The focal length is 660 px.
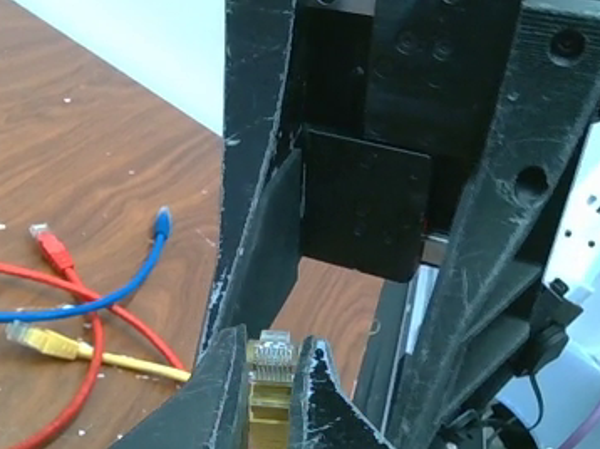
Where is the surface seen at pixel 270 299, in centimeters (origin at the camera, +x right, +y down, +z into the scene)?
(-0.9, 2.2, 19.1)

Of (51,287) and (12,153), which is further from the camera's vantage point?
(12,153)

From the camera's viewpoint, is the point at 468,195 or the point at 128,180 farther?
the point at 128,180

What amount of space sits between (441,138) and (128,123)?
567 millimetres

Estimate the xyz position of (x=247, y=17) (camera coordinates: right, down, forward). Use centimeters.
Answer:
(-1.4, -5.5, 17.5)

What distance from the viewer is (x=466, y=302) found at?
155 millimetres

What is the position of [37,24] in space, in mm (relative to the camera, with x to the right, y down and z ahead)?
(-309, -236, 775)

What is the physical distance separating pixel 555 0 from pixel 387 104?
0.050m

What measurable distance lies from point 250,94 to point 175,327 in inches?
12.75

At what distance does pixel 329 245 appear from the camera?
0.215m

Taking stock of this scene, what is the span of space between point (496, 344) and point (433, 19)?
9.5cm

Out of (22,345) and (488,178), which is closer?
(488,178)

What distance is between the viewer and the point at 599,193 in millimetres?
483

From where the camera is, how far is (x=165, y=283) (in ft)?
1.663

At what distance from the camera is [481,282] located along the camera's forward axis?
0.155 meters

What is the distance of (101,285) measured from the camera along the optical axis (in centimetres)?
46.5

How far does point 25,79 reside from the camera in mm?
652

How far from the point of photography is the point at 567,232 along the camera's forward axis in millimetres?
495

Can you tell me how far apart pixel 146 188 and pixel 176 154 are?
0.314ft

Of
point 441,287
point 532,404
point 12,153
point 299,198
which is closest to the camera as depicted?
point 441,287

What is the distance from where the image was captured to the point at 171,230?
572 mm

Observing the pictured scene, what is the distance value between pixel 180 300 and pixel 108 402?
12.5cm

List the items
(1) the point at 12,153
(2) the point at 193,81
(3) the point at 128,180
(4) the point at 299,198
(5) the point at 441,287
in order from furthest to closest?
1. (2) the point at 193,81
2. (3) the point at 128,180
3. (1) the point at 12,153
4. (4) the point at 299,198
5. (5) the point at 441,287
